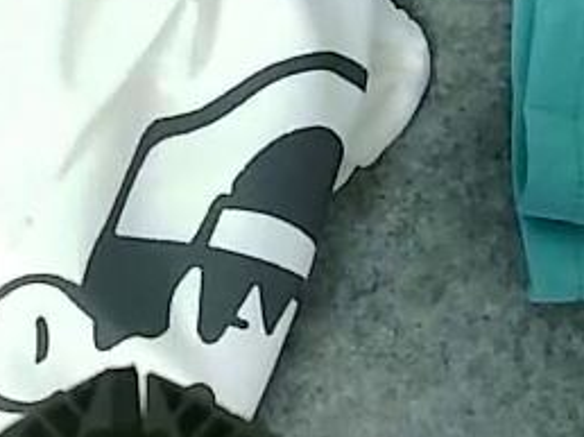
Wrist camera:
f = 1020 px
Comparing the spot at pixel [10, 404] with the spot at pixel [467, 243], the object at greater depth is the spot at pixel [467, 243].
The distance from the camera to the spot at pixel [75, 186] is 18.5 centimeters.
The depth at the spot at pixel [438, 320] is 24.7 centimeters.
The spot at pixel [299, 118] has a depth from the camera of 20.5 centimeters.
The camera is separated from the spot at pixel [229, 30] by 19.9 centimeters.
The picture puts the spot at pixel [186, 118] at a depth of 20.3 centimeters.
